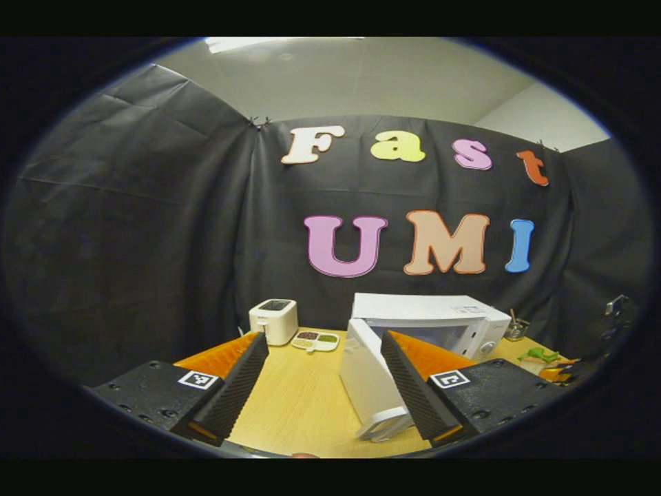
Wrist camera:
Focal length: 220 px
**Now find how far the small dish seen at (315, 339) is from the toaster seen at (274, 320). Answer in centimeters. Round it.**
About 21 cm apart.

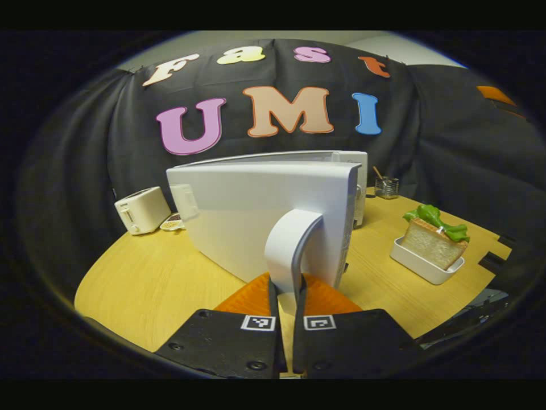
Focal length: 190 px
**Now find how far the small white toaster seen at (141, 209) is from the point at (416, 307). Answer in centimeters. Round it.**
About 76 cm apart.

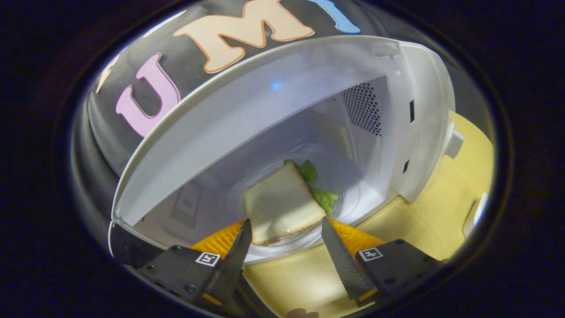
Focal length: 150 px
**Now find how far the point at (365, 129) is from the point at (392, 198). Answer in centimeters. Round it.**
About 14 cm apart.

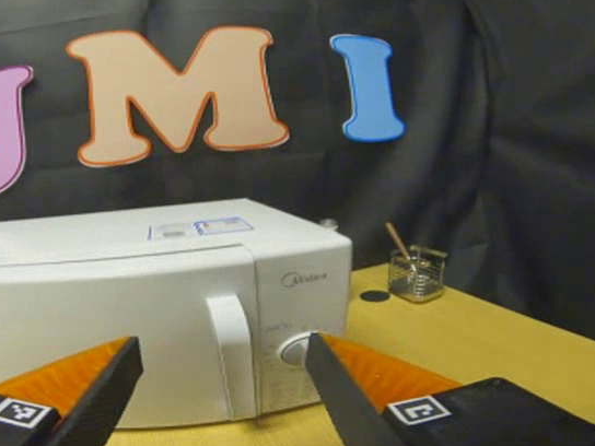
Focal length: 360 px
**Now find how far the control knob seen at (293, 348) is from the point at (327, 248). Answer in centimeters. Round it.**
About 9 cm apart.

